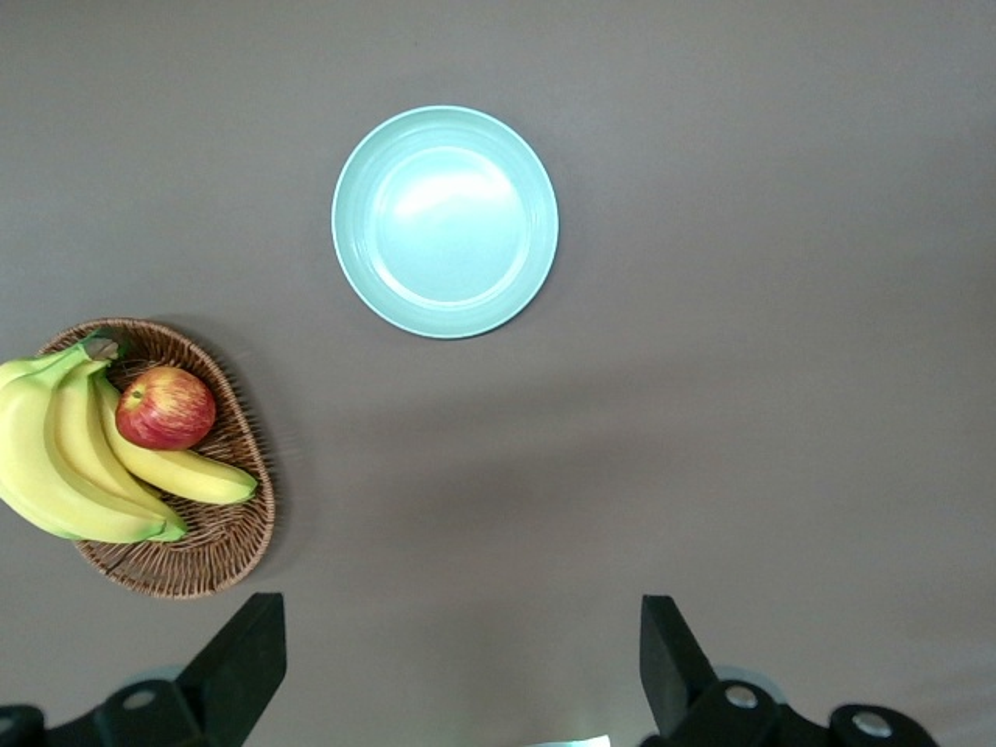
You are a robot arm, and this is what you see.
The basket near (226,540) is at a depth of 598mm.
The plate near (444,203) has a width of 197mm.
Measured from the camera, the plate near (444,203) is 540mm away.
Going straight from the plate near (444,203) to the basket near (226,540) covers 393mm.
